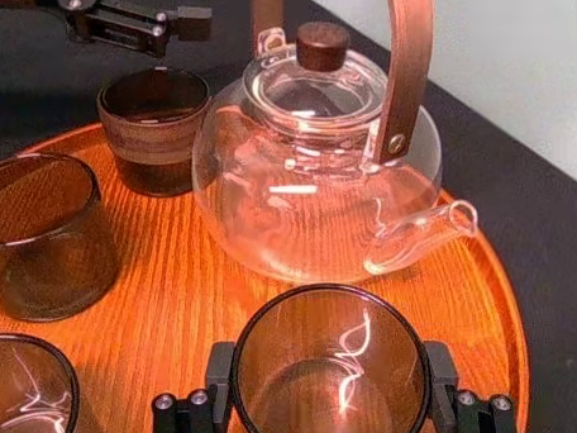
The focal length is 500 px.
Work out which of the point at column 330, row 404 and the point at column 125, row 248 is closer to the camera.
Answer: the point at column 330, row 404
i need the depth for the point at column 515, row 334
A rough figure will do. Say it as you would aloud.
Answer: ten inches
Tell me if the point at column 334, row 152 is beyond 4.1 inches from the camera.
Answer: yes
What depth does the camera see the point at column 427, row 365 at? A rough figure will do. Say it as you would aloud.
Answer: seven inches
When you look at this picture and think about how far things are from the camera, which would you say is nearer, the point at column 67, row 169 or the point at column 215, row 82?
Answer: the point at column 67, row 169
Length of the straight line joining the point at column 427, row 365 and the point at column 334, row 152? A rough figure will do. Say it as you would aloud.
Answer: four inches
